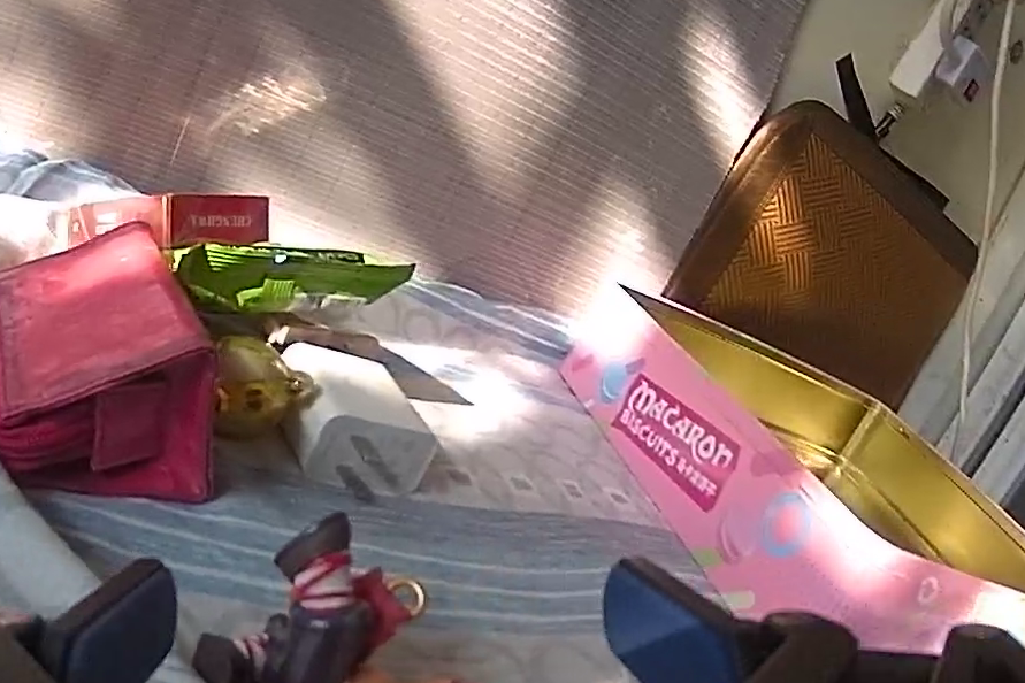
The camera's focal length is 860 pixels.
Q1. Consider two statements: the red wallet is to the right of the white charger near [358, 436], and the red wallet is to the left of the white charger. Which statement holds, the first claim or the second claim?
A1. the second claim

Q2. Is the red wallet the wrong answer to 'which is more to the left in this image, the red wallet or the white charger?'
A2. no

